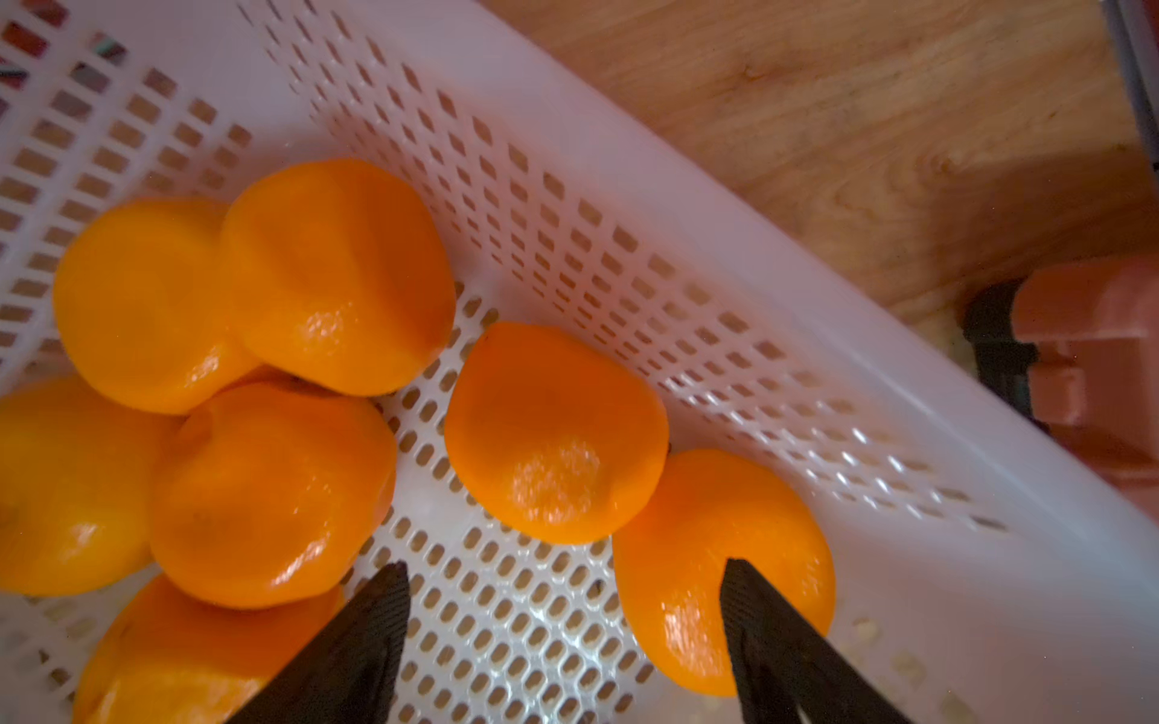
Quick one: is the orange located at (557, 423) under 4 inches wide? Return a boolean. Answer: true
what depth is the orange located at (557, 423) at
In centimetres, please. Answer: Depth: 11.7 centimetres.
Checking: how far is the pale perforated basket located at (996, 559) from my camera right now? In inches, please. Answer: Close to 4.0 inches.
